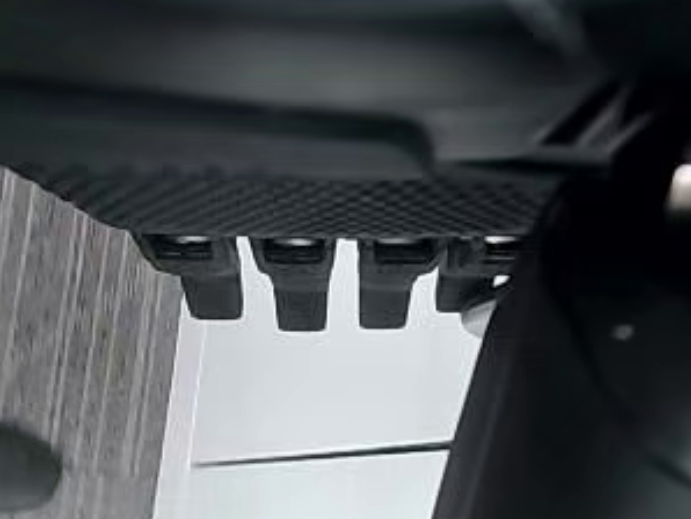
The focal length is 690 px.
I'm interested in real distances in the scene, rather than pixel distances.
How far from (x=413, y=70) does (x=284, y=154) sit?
0.50 inches

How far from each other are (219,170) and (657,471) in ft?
0.140

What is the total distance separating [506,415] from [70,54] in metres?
0.040

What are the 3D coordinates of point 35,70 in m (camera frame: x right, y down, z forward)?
(-0.022, -0.013, 0.052)

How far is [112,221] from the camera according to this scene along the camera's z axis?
0.087 metres

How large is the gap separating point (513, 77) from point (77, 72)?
0.101 feet

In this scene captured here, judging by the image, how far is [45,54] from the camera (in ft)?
0.169

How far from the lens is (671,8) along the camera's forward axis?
0.163 ft

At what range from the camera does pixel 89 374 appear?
0.592 metres

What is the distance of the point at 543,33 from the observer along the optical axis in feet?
0.167

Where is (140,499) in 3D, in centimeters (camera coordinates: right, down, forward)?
(-18.2, 20.9, 58.0)

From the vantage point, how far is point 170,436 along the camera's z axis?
587mm

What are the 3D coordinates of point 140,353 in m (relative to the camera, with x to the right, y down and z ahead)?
(-0.185, 0.084, 0.617)

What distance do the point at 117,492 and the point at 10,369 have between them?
13.5 centimetres

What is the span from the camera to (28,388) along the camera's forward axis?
0.566 metres

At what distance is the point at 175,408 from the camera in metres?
0.595

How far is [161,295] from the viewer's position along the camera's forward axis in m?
0.642

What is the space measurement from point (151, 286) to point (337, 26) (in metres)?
0.617
